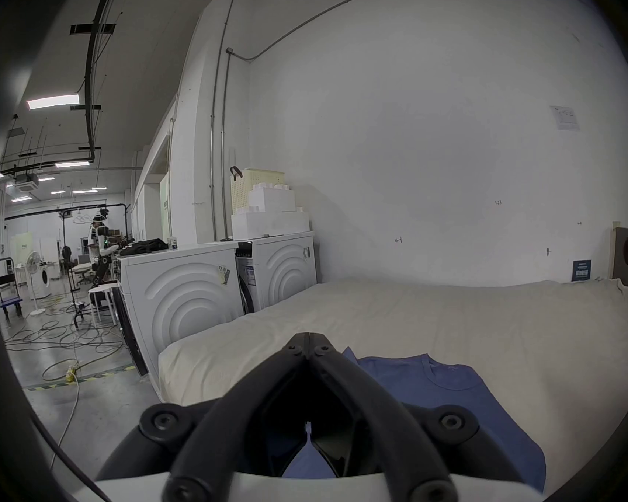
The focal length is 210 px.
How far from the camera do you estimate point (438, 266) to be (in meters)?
1.123

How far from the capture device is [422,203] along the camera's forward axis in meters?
1.140

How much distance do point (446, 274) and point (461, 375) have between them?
2.832ft

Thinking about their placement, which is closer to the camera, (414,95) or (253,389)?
(253,389)

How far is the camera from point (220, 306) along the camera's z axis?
0.909 m

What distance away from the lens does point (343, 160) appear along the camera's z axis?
1.415 meters

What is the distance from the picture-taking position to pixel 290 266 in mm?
1315

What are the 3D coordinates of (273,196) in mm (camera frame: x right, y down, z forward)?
(-256, -340, 1261)

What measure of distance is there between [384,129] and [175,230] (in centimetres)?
228.3

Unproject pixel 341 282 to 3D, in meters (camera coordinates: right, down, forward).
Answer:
(0.178, 0.205, 1.325)

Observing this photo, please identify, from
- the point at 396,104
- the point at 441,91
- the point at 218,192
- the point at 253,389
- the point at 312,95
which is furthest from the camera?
the point at 218,192

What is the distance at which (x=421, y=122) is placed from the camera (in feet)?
3.383

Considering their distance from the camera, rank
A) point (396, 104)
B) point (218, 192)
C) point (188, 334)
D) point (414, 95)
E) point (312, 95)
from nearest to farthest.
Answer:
point (188, 334)
point (414, 95)
point (396, 104)
point (312, 95)
point (218, 192)

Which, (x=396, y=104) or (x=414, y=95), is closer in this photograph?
(x=414, y=95)

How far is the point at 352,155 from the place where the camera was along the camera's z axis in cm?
136.6

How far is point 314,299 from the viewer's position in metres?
1.050

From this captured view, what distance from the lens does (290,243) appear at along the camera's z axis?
1.319m

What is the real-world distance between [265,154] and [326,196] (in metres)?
0.864

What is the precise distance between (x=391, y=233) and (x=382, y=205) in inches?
7.51

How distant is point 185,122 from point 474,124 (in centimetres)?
257.5

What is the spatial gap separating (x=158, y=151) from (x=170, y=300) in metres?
3.047

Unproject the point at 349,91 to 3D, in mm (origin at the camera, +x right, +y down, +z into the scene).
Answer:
(273, -1202, 1269)
